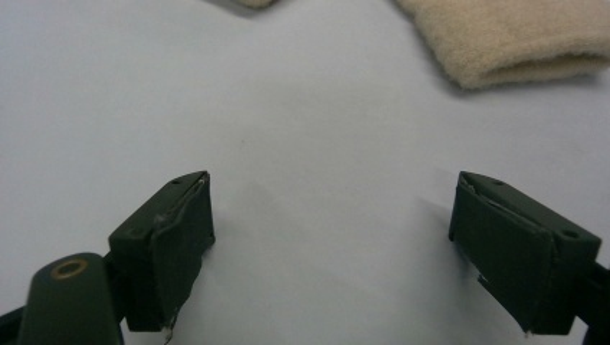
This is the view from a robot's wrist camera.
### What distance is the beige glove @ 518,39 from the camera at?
4.9 in

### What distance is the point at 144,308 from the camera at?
2.5 in

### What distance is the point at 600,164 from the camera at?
4.7 in

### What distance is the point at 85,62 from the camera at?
5.8 in

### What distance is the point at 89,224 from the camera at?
4.2 in

